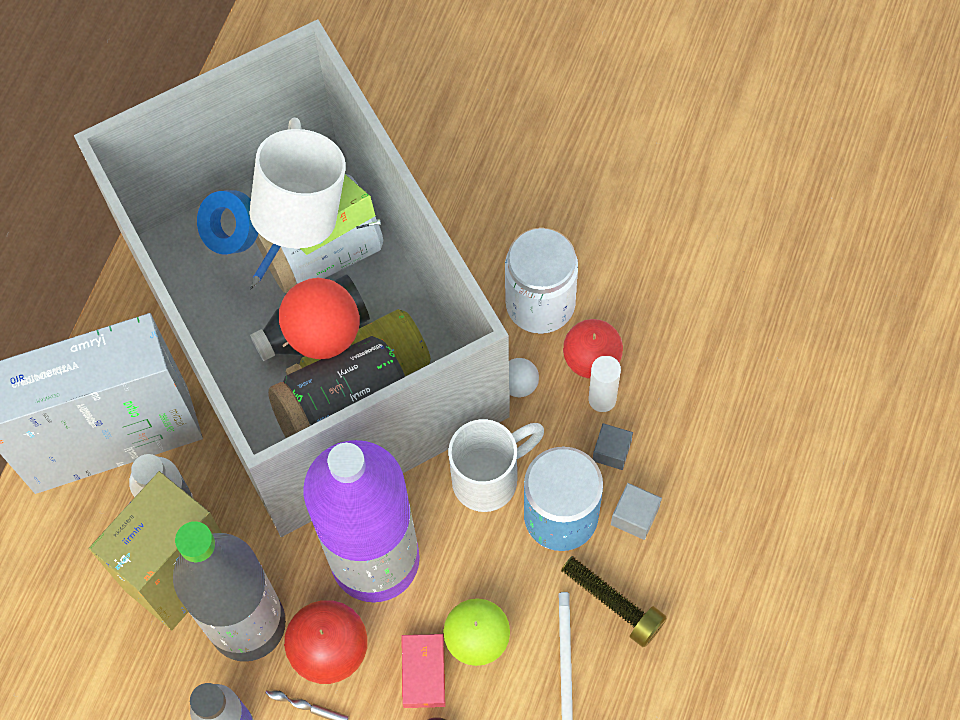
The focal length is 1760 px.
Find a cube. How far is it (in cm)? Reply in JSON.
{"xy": [612, 446], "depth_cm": 173.8}
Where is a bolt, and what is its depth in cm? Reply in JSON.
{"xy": [617, 603], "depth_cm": 168.7}
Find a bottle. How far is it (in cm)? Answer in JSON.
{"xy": [227, 593], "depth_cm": 150.9}
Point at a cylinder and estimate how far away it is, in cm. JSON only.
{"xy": [604, 383], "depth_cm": 170.9}
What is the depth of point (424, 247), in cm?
171.1
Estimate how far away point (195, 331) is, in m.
1.825
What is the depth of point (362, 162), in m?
1.813
